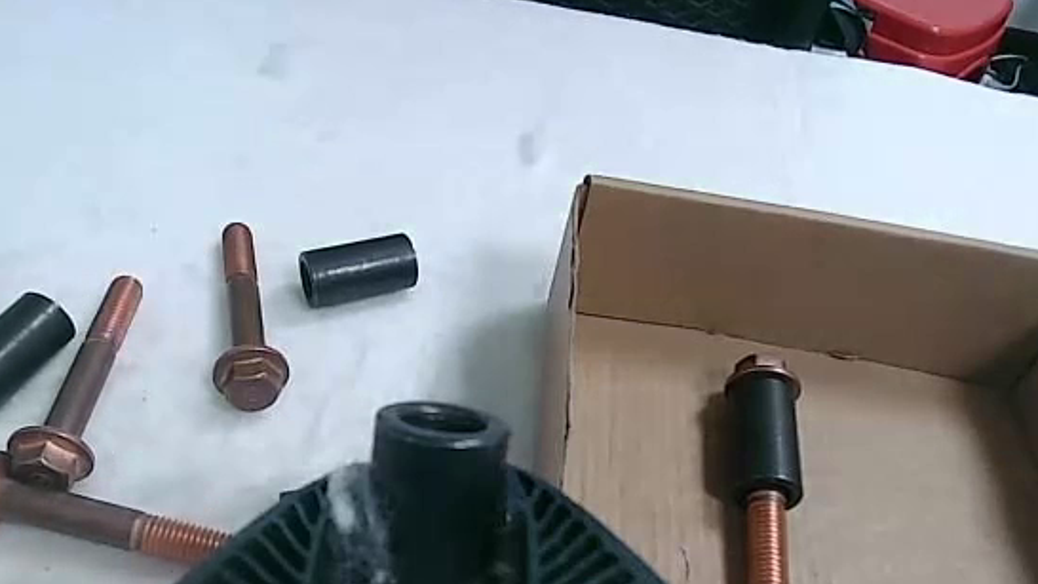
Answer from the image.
- Before I go further, how long is the black sleeve seen at (356,271)? Answer in cm. Tell me briefly.
- Approximately 3.7cm.
- I'm wondering whether the black sleeve seen at (356,271) is less wide than 4cm. Yes or no?
- Yes.
- How long would a straight line from the copper bolt seen at (242,311) to the open cardboard box seen at (789,253) be? Answer in cm. Tell me briefly.
- Approximately 16.3cm.
- How far off is the black sleeve seen at (356,271) from whoever took this picture? Answer in cm. Tell me briefly.
- 26.5cm.
